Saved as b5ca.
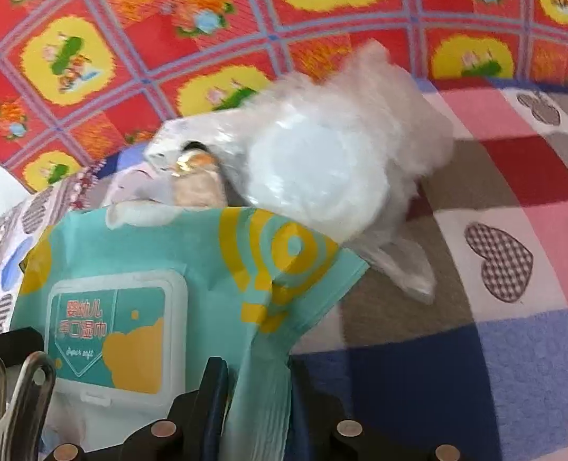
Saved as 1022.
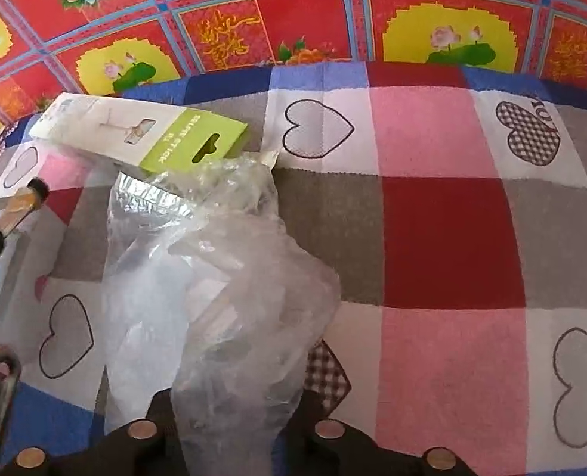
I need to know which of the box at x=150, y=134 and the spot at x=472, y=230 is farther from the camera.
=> That would be the box at x=150, y=134.
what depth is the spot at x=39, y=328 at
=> Depth: 19.8 centimeters.
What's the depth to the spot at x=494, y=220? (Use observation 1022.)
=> It's 17.9 centimeters away.
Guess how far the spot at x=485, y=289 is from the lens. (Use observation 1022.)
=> It's 16.3 centimeters away.
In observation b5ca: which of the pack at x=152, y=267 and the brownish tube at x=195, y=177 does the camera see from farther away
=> The more distant is the brownish tube.
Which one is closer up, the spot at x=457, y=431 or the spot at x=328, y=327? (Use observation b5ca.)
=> The spot at x=457, y=431 is closer to the camera.
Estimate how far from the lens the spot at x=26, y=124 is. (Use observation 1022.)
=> 33.7 centimeters, roughly.
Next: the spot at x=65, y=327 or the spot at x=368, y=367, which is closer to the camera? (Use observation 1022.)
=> The spot at x=368, y=367, it seems.
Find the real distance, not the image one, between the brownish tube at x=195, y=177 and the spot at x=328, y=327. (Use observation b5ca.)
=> It comes to 14.3 centimeters.
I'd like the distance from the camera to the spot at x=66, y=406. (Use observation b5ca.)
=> The camera is 11.6 centimeters from the spot at x=66, y=406.
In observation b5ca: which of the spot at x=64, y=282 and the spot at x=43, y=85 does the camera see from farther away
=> The spot at x=43, y=85 sits farther back.
